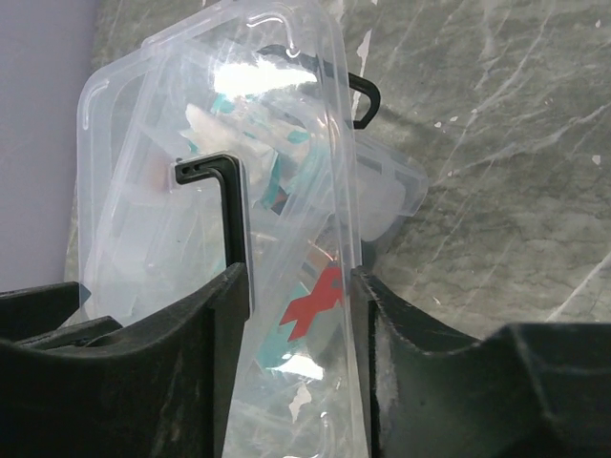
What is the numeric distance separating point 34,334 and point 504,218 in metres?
0.281

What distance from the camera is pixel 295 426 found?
0.320m

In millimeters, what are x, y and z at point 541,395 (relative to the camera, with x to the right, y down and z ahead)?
(19, 14, 30)

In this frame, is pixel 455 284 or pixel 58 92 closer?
pixel 455 284

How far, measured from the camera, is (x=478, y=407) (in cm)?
4.1

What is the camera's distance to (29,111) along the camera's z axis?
0.556m

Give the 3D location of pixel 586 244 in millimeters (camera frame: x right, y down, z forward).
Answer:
(151, 10, 205)

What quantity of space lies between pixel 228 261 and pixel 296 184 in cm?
4.7

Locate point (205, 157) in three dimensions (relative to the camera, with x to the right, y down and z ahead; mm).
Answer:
(-49, -31, 171)

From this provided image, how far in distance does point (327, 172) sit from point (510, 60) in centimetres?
15.5

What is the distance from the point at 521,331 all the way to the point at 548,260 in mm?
217

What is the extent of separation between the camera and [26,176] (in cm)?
56.8

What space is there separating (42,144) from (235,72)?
1.745 feet

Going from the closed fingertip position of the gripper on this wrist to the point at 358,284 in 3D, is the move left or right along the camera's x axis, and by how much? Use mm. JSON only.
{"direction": "right", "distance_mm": 18}

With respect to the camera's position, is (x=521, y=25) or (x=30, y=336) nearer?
(x=30, y=336)

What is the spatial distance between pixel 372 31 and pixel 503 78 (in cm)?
10.9

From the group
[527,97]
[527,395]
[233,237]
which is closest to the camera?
[527,395]

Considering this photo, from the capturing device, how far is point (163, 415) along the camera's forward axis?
0.069m

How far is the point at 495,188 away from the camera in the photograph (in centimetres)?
23.4

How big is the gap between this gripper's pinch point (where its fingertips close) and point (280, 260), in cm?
3.6

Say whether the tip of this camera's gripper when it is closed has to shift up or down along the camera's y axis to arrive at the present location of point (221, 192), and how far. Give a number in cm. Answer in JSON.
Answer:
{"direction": "up", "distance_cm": 3.2}

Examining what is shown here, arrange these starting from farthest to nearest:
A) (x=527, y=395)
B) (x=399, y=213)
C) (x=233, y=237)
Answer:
(x=399, y=213) > (x=233, y=237) > (x=527, y=395)

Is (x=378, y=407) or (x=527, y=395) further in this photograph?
(x=378, y=407)

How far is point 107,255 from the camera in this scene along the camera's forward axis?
0.895 feet

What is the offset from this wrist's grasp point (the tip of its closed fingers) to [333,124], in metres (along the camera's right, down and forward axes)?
(0.012, -0.062, 0.017)

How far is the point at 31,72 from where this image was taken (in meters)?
0.550

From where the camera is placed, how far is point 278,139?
187 millimetres
